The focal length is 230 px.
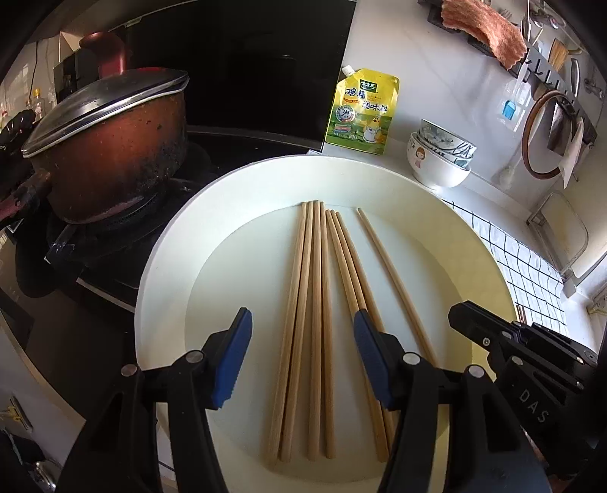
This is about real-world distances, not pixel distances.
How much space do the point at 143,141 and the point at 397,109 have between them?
44.9 cm

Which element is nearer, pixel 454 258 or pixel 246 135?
pixel 454 258

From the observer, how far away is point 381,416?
0.410 ft

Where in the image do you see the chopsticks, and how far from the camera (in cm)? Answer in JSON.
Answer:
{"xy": [315, 303], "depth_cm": 17.3}

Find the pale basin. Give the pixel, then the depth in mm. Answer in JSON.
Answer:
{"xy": [162, 273], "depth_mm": 122}

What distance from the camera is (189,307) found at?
157mm

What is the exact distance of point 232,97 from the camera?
0.340 metres

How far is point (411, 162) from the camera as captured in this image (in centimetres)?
37.4

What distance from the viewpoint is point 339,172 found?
0.226 m

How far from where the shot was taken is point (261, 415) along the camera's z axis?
12.0 cm

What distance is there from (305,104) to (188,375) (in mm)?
409

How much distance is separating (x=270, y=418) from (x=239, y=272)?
0.376 ft

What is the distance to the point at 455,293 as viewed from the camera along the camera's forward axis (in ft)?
0.689

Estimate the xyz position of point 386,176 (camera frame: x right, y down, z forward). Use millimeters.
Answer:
(88, -82, 224)

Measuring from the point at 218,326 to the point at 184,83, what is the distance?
0.679 feet

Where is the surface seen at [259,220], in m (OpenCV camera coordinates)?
(-0.042, -0.033, 0.222)

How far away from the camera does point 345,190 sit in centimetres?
24.0

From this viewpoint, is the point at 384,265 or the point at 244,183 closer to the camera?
the point at 244,183

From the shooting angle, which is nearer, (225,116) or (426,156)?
(426,156)
